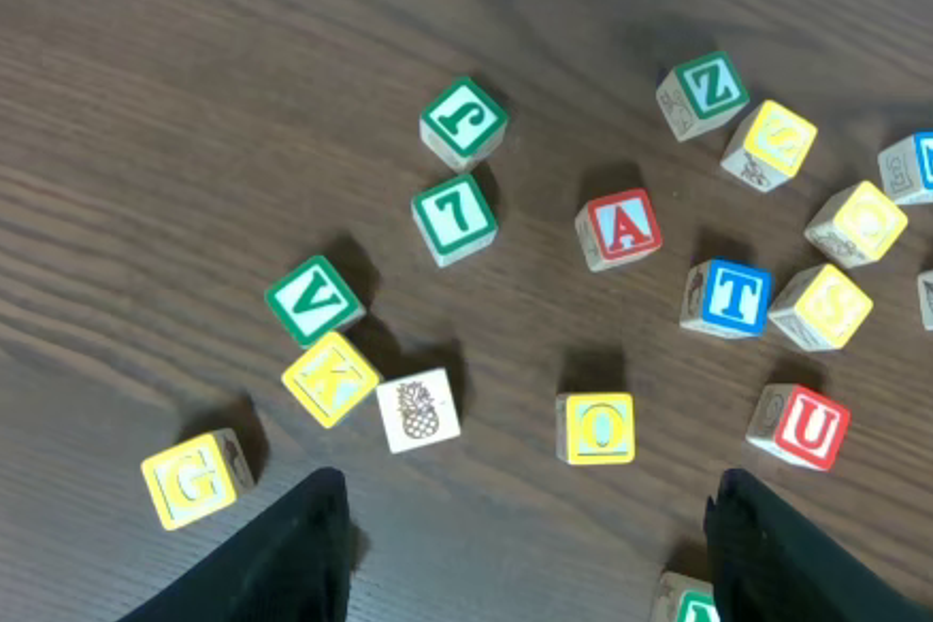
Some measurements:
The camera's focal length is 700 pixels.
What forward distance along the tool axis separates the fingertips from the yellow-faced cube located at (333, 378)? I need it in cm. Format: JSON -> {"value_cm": 17.0}
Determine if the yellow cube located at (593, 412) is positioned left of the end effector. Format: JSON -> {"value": false}
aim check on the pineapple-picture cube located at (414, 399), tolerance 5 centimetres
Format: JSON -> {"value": false}
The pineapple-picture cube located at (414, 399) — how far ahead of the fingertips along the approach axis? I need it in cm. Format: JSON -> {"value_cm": 16.8}
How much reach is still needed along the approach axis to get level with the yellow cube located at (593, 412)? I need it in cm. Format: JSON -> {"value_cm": 17.3}
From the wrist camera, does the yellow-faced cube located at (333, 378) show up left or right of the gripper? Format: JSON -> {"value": "left"}
